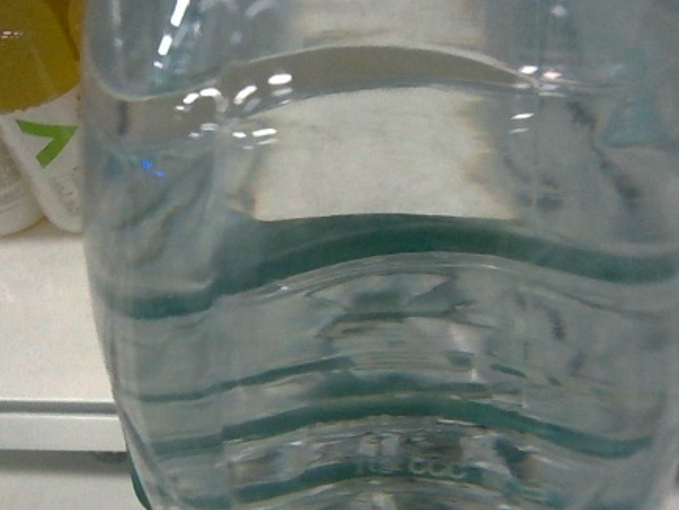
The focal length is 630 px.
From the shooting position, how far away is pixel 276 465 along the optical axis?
8.1 cm

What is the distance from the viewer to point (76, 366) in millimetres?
366

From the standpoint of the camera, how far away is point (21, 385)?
36.0 cm

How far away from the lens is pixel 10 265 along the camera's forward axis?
0.44 metres

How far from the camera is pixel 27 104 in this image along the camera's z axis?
1.274ft

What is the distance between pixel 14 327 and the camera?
396 millimetres
